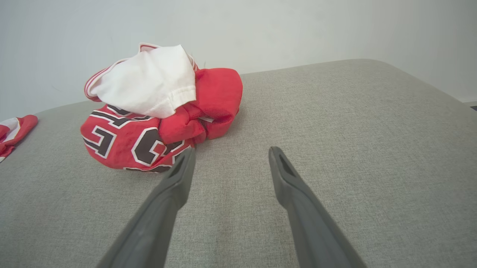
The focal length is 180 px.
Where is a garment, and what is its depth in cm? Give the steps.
Location: (156, 111)
Edge pixels: (110, 105), (192, 65)
Span in the image = √((192 - 110)² + (105 - 65)²) = 91 px
True span ≈ 10.2 cm
Depth = focal length · true span / span in the image = 180 · 10.2 / 91 = 20.2 cm
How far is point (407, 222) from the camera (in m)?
0.155
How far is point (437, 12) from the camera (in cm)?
49.2
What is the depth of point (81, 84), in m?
0.654
